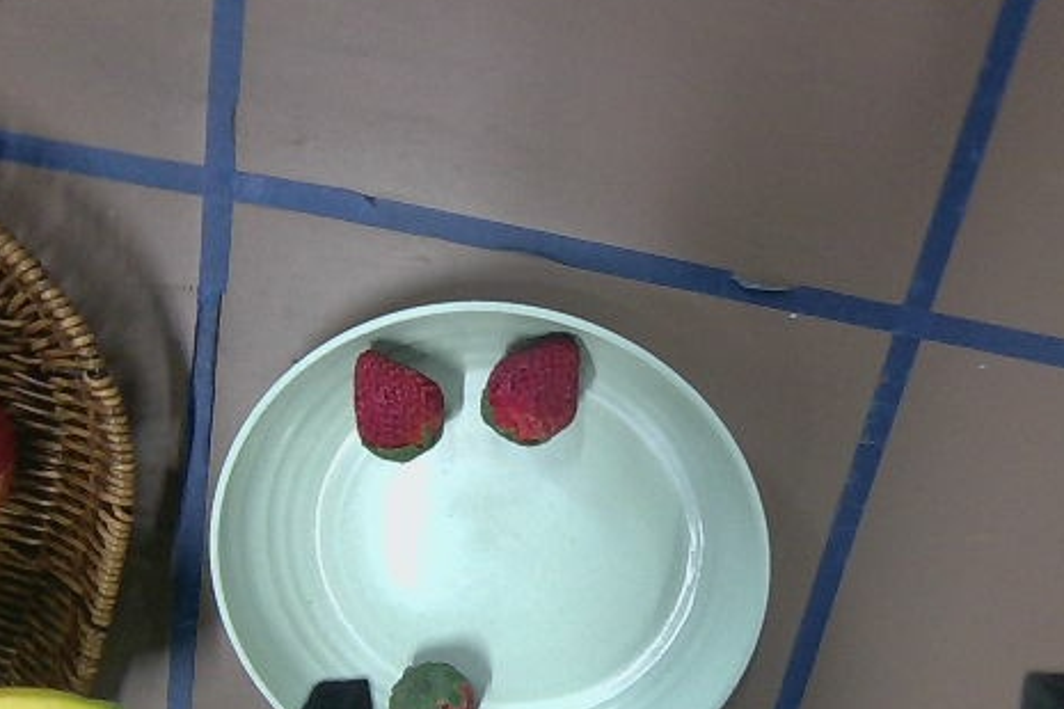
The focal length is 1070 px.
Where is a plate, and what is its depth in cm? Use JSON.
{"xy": [715, 579], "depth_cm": 38.6}
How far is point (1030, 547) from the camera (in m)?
0.395
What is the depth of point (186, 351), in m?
0.376
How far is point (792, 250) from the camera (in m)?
0.358
